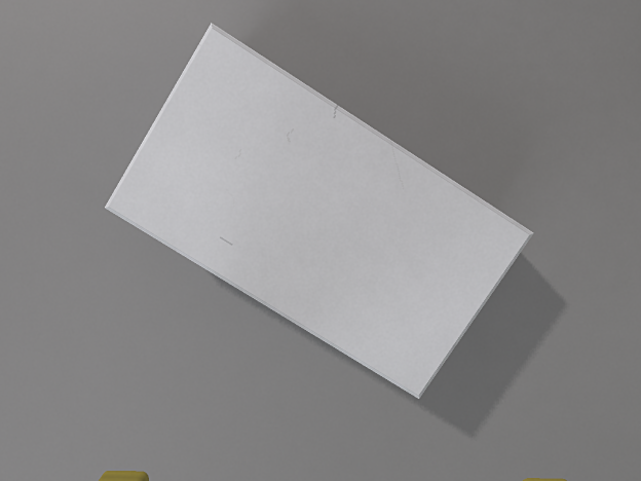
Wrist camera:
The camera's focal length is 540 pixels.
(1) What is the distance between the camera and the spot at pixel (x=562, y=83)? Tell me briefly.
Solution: 149 mm.
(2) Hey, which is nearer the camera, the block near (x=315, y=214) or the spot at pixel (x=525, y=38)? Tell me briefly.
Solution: Going with the block near (x=315, y=214).
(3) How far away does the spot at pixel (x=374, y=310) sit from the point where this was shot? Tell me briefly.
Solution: About 125 mm.
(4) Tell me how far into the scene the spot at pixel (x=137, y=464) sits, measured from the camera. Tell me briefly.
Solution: Around 165 mm.
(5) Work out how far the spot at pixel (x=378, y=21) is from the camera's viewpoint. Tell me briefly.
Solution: About 146 mm.
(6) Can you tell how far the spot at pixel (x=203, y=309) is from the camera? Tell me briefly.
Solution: Approximately 158 mm.
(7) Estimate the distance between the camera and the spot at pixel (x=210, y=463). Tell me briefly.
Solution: Maybe 165 mm.
